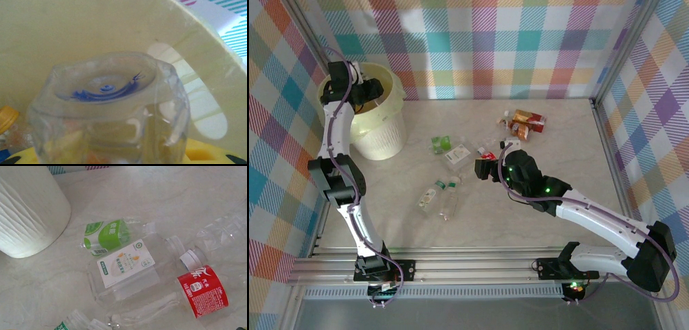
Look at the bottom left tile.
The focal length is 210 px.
[request] I'd like to know the width of the red-label bottle at pixel column 201, row 292.
[reply] 4.6 cm.
[request] Distance of the green-label bottle at pixel column 107, row 233 relative to the white-label bottle at pixel column 125, row 264?
[reply] 8.0 cm.
